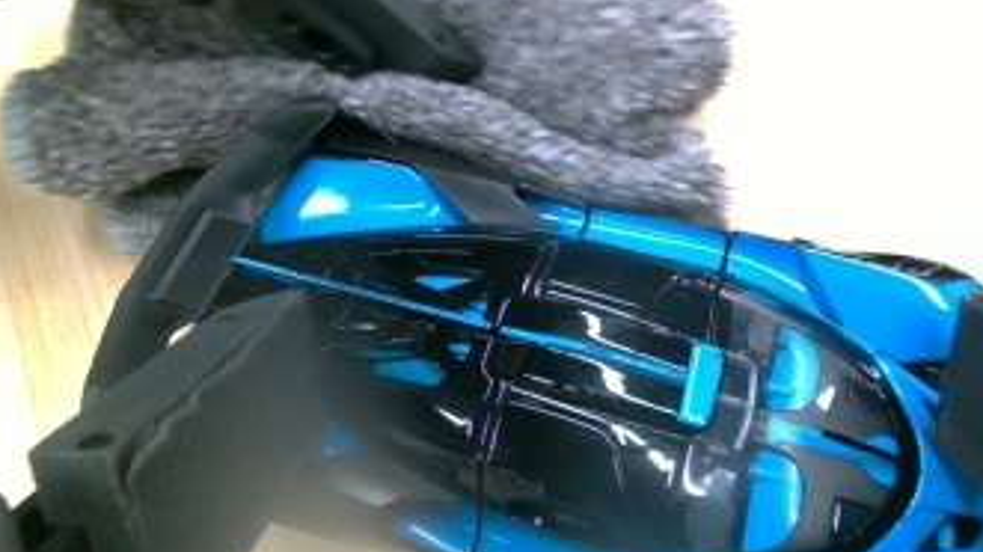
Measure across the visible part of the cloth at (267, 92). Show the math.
Real span ≈ 14.0 cm
Edges: (3, 106), (726, 69)
Span in pixels = √((726 - 3)² + (106 - 69)²) = 724 px
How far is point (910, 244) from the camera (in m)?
0.132
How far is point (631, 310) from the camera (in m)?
0.092
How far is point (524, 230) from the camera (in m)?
0.105
